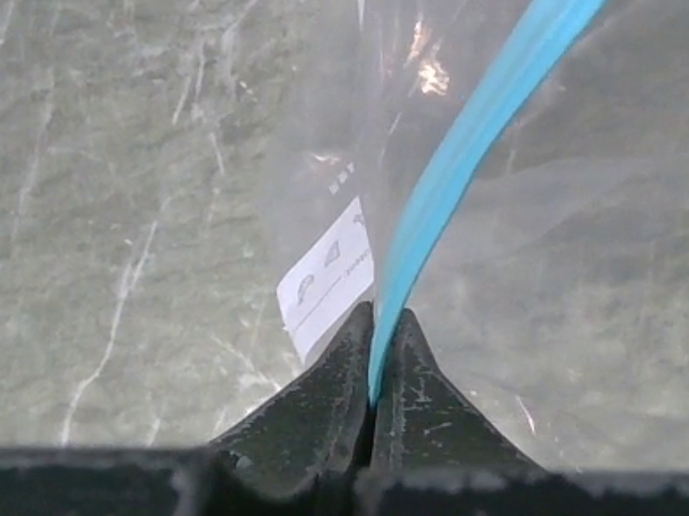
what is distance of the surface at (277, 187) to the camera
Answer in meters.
0.368 m
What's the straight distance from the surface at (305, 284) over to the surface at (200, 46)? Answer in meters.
0.125 m
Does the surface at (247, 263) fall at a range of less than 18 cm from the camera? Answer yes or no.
No
